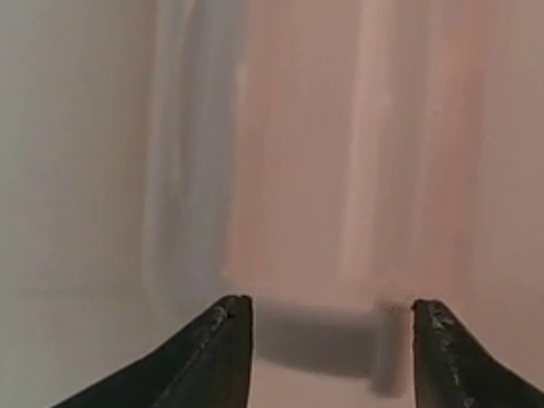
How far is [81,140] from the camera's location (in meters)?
0.293

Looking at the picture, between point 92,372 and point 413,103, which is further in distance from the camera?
point 92,372

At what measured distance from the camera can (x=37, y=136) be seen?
27.1 cm

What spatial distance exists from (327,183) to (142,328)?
132 millimetres

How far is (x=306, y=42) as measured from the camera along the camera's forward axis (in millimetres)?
258

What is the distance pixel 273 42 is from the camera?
0.859 ft

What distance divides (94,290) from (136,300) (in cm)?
2.9

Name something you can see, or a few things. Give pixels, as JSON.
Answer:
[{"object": "pale lid handle", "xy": [205, 90]}]

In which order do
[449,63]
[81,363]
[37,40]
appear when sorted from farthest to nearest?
[81,363] → [37,40] → [449,63]

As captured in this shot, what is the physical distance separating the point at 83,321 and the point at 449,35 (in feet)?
0.581

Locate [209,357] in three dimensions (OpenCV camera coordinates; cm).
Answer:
(-0.9, 2.3, 11.2)

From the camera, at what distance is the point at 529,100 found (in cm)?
23.4

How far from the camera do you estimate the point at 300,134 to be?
0.258m

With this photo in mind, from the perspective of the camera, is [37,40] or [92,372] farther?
[92,372]

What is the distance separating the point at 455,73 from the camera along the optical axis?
0.791 feet

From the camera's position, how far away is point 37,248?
27.7cm

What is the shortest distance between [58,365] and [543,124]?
197 mm

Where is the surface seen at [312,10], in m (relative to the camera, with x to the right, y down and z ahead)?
(0.014, -0.066, 0.258)
